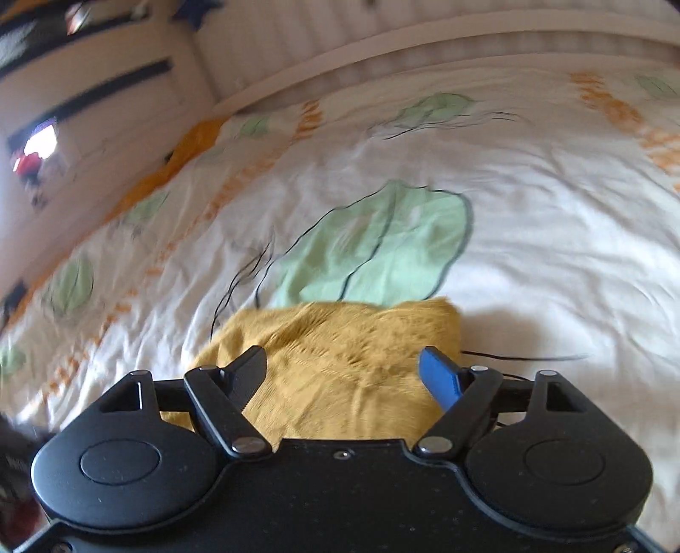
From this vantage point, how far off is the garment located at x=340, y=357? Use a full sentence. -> The garment located at x=340, y=357 sits 0.186 m from the camera.
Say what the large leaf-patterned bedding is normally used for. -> It is normally used to cover a bed for sleeping.
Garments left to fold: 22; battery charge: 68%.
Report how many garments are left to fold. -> There are 22 garments left to fold.
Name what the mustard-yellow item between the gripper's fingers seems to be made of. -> Soft fabric
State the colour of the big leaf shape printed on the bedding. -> Pale green
